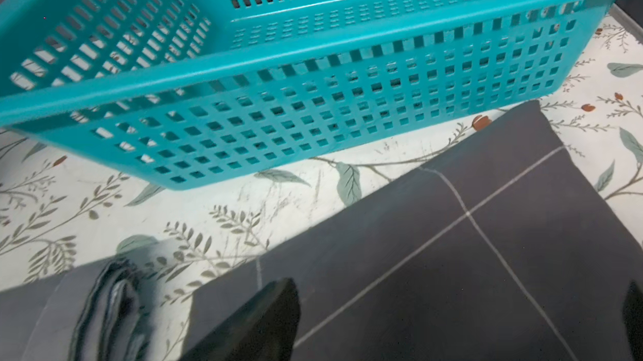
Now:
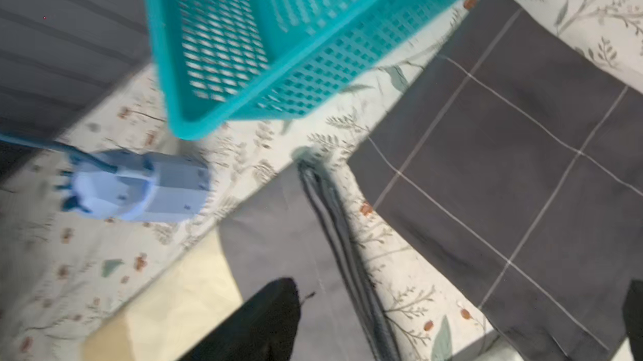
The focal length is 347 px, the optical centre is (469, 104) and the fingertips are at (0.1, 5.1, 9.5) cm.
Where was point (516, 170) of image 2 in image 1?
out of view
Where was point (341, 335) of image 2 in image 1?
out of view
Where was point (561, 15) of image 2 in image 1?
[605, 180]
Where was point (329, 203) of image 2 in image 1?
out of view
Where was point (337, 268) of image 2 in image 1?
out of view
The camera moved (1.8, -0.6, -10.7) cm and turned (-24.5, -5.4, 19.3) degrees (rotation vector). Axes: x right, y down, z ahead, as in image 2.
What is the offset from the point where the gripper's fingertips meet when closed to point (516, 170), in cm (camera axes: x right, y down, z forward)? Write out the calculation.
Match in image 1: out of view, so can't triangulate
Estimated depth ≈ 27.0 cm
Right of the camera ≈ 3.7 cm
Down from the camera ≈ 4.8 cm
From the fingertips = (right, down, depth) − fingertips = (3.7, 4.8, 27.0) − (0.1, 5.1, 9.5) = (3.6, -0.3, 17.5) cm
Between the fingers? no
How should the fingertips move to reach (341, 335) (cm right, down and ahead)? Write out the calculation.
Match in image 1: out of view, so can't triangulate
Estimated depth ≈ 26.1 cm
Right of the camera ≈ -9.7 cm
Down from the camera ≈ 16.2 cm
From the fingertips = (right, down, depth) − fingertips = (-9.7, 16.2, 26.1) − (0.1, 5.1, 9.5) = (-9.8, 11.1, 16.6) cm
Between the fingers? no
